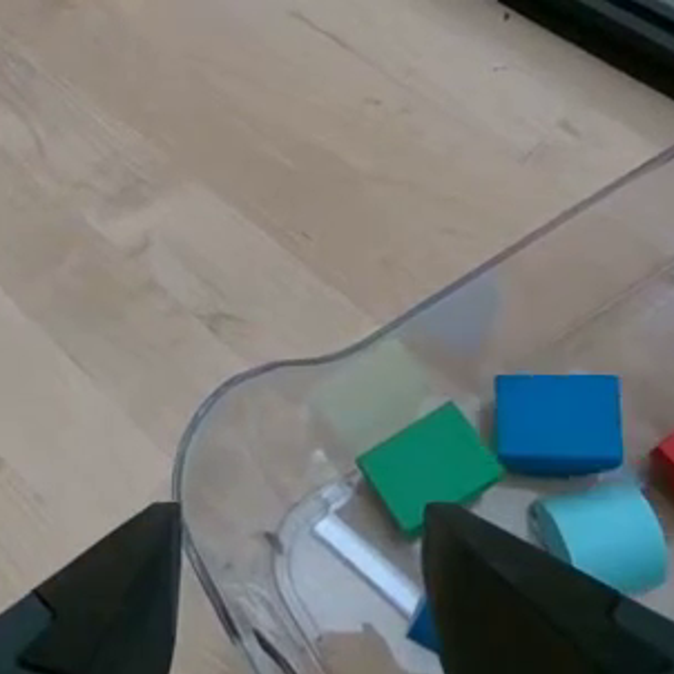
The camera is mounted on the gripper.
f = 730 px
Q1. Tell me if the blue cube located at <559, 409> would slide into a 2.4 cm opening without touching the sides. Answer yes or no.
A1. No.

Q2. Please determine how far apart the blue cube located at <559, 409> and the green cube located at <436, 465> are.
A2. Somewhere around 4.4 cm.

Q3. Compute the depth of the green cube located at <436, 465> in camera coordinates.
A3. 23.6 cm from the camera.

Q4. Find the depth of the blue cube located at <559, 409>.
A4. 23.6 cm or so.

